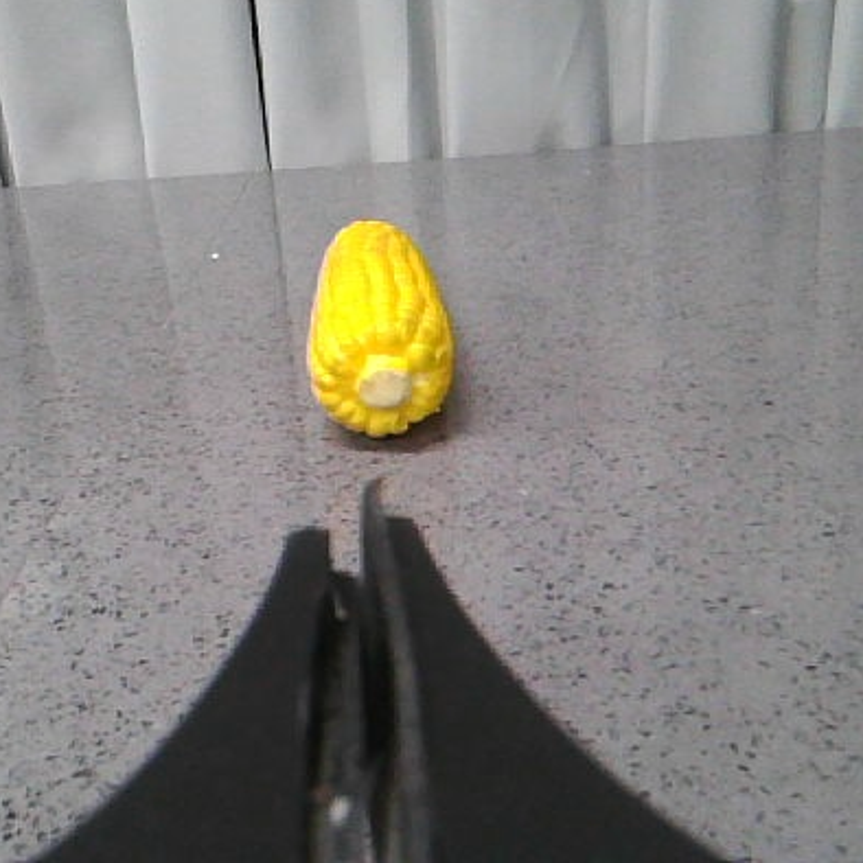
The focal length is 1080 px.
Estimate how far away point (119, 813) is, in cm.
6.6
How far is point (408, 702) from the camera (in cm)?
7.9
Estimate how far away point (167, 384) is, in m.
0.436
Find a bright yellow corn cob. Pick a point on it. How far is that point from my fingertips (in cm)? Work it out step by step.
Where the fingertips would meet: at (362, 607), depth ≈ 11.7 cm
Bright yellow corn cob: at (377, 338), depth ≈ 35.8 cm
Ahead = object depth - fingertip depth = 35.8 - 11.7 = 24.1 cm
Right of the fingertips ≈ 1.1 cm
Down from the fingertips ≈ -2.3 cm
Straight-line distance = √(ahead² + right² + down²) = √(24.1² + 1.1² + (-2.3)²) = 24.2 cm
